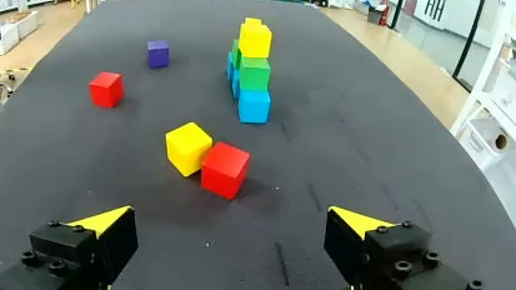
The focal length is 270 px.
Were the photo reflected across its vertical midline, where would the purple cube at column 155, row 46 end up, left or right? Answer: right
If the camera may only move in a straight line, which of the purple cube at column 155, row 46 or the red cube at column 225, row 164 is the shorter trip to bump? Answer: the red cube
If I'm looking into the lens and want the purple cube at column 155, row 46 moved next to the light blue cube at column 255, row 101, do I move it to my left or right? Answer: left
